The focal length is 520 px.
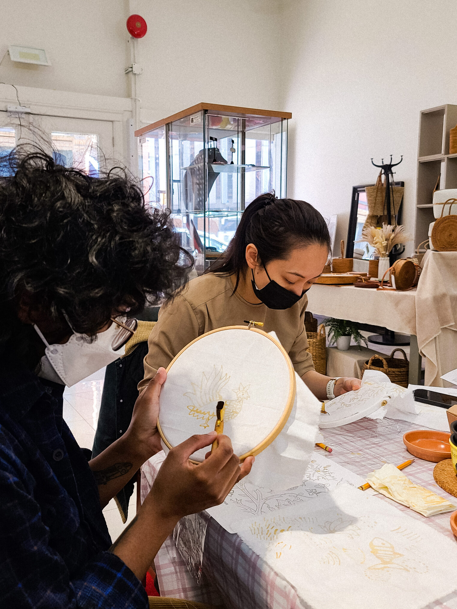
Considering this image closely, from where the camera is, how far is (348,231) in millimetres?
5172

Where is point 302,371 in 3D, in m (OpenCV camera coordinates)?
(0.25, 0.23, 1.80)

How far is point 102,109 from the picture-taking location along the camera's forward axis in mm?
5282

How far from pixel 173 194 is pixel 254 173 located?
870 millimetres

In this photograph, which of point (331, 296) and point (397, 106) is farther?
point (397, 106)

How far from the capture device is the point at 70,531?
74 cm

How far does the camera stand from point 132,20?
5.18 meters

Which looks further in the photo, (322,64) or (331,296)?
(322,64)

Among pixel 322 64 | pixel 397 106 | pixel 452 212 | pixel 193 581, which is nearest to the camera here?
pixel 193 581

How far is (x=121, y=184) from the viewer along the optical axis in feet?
2.56

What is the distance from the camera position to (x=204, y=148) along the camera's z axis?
482cm

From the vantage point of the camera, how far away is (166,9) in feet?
17.9

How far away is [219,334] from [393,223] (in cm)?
372

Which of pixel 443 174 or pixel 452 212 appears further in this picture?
pixel 443 174

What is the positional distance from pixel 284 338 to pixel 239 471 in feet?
3.19

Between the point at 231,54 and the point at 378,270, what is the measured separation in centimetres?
365

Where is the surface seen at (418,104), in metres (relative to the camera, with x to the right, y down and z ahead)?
(1.59, -1.67, 4.37)

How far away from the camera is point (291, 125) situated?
6.03 m

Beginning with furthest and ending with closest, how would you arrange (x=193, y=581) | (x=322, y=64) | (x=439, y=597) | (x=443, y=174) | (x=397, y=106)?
(x=322, y=64) > (x=397, y=106) > (x=443, y=174) > (x=193, y=581) > (x=439, y=597)

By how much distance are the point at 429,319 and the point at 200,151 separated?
296 centimetres

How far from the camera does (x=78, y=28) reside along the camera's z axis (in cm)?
509

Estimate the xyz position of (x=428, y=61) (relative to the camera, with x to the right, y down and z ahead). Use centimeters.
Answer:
(162, -197, 423)

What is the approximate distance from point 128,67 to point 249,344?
5109 mm
